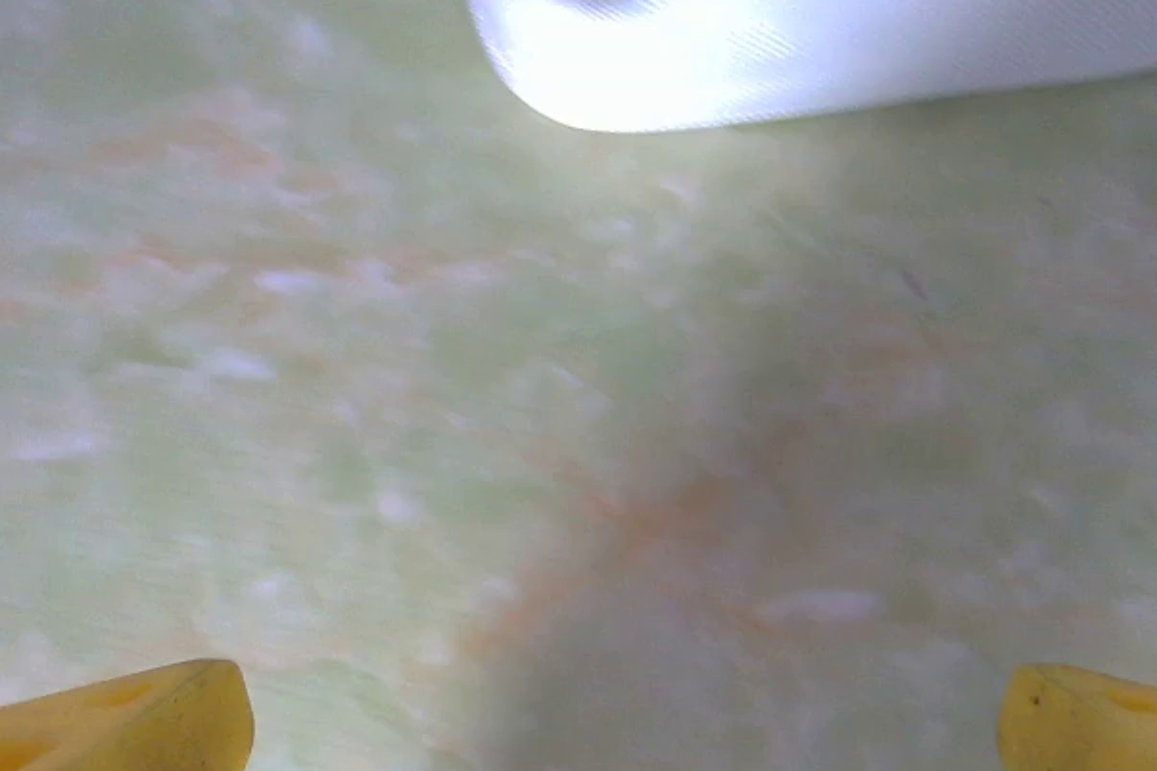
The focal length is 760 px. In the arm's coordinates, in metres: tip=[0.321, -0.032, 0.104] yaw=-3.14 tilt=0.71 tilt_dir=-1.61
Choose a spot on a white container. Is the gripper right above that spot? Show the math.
White container: at (845, 39)
Spot straight below the gripper: (608, 613)
Offset right in the picture: about 0.052 m
Offset up in the picture: about 0.133 m
Picture right, in the arm's axes = (cos(yaw), sin(yaw)) = (cos(-3.14), sin(-3.14)) = (-1.000, -0.002)
Picture up, in the arm's axes = (-sin(yaw), cos(yaw)) = (0.002, -1.000)
Move = offset right * picture right + offset up * picture up = 0.052 * (-1.000, -0.002) + 0.133 * (0.002, -1.000) = (-0.052, -0.133) m
New position = tip + move = (0.321, -0.032) + (-0.052, -0.133) = (0.269, -0.165) m
Distance to move = sqrt((-0.052)^2 + (-0.133)^2) = 0.143 m
Lined up (within 0.02 m)? 0.143 >= 0.02, so no
